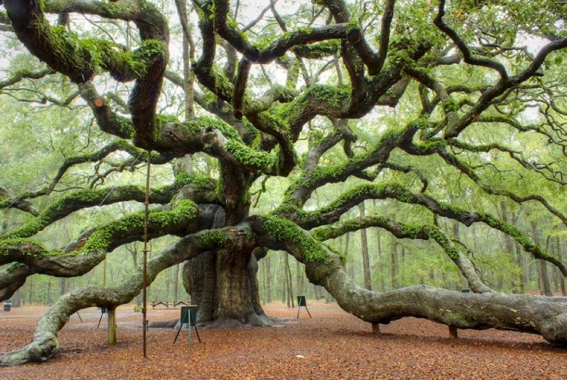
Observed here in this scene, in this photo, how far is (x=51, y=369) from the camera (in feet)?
15.6

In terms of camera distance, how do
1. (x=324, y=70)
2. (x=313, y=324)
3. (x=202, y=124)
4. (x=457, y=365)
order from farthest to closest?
(x=324, y=70)
(x=313, y=324)
(x=202, y=124)
(x=457, y=365)

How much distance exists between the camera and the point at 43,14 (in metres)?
4.00

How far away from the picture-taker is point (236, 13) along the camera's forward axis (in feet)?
35.6

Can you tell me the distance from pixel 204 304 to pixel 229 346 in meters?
3.53

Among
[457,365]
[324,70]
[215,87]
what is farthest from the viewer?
[324,70]

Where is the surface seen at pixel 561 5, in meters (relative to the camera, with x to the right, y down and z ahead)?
(3.83, -2.54, 4.92)

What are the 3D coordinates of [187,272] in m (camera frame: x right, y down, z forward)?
(-2.75, 2.38, 10.28)

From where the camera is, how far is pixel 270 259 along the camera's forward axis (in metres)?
30.9

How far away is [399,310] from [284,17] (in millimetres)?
9141

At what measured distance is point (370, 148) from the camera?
1112 cm

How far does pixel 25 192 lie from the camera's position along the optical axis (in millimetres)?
10180

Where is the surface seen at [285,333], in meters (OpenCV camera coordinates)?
(0.04, 3.14, 7.83)

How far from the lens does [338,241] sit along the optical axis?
26531 mm

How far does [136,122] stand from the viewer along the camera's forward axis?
6.43m

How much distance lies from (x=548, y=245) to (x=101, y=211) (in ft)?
81.2

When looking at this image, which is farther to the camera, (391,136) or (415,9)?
(391,136)

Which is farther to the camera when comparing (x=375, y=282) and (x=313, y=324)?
(x=375, y=282)

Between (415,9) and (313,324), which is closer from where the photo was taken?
(415,9)

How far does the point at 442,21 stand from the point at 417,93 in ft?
25.8

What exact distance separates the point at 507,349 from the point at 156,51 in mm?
6969

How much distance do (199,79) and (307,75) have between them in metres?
4.67

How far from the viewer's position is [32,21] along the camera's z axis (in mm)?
3803
